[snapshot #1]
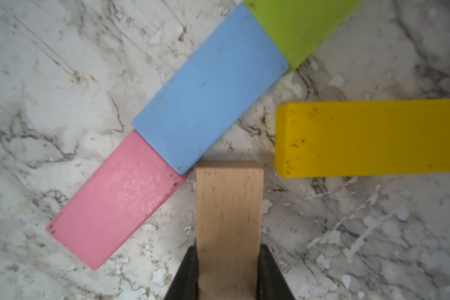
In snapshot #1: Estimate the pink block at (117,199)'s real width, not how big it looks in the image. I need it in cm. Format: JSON {"estimate_cm": 2.8}
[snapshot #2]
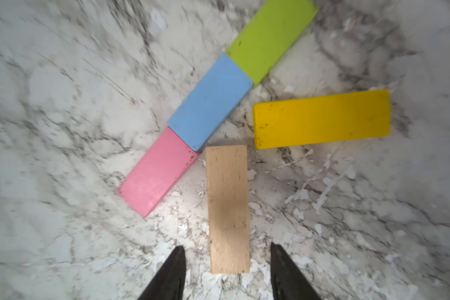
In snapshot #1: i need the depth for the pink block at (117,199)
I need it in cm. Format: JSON {"estimate_cm": 7.6}
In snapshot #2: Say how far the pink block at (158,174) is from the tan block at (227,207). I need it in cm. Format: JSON {"estimate_cm": 5.4}
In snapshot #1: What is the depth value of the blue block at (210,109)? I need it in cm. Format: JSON {"estimate_cm": 7.0}
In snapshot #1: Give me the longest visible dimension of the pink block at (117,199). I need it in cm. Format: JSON {"estimate_cm": 5.9}
